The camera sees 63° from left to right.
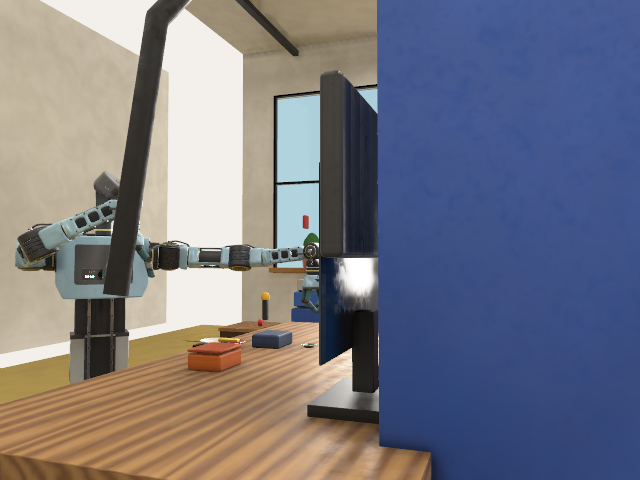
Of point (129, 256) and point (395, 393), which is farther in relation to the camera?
point (129, 256)

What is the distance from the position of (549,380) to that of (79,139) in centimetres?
834.8

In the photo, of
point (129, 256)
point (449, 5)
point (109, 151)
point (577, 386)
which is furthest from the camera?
point (109, 151)

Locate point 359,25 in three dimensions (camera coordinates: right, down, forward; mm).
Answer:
(605, -3288, 8052)

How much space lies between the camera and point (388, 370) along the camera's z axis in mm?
918

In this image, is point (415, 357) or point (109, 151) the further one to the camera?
point (109, 151)

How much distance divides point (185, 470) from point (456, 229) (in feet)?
1.912

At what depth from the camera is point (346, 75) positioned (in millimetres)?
8546

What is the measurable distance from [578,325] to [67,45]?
338.93 inches

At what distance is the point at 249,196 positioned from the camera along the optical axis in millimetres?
9049

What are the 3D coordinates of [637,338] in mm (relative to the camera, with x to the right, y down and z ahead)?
(481, 149, 795)

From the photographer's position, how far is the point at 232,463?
84.3 cm

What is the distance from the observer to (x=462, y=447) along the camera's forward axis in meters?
0.873

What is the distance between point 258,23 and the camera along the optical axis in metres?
7.980

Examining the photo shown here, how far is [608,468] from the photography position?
802 millimetres

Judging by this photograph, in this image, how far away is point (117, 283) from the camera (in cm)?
140.7

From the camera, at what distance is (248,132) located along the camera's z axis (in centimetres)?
909.8

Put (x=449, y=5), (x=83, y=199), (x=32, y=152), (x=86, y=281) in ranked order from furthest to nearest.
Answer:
(x=83, y=199) > (x=32, y=152) > (x=86, y=281) > (x=449, y=5)

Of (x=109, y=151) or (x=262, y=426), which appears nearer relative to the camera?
(x=262, y=426)

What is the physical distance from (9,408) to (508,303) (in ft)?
3.505

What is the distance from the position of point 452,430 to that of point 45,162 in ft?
25.489

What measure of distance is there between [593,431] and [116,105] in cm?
913.6

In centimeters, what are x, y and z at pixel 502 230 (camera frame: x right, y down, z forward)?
(30.0, -1.6, 86.4)
